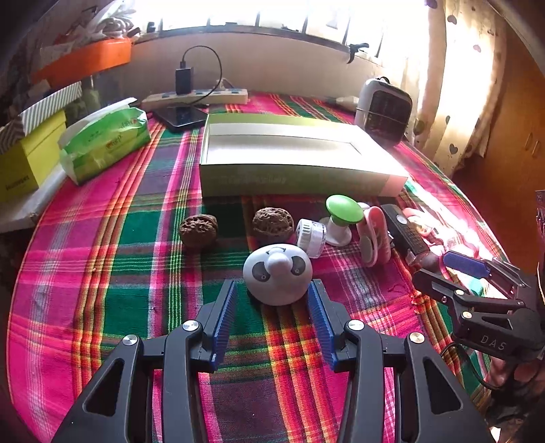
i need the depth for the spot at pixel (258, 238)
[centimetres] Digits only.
16.2
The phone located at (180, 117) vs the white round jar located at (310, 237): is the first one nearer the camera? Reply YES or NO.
NO
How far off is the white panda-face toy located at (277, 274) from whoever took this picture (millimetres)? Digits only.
124
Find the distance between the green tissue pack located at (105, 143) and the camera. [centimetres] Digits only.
19.0
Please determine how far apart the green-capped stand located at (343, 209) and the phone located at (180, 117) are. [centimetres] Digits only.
31.7
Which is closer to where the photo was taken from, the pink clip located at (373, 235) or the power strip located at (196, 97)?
pink clip
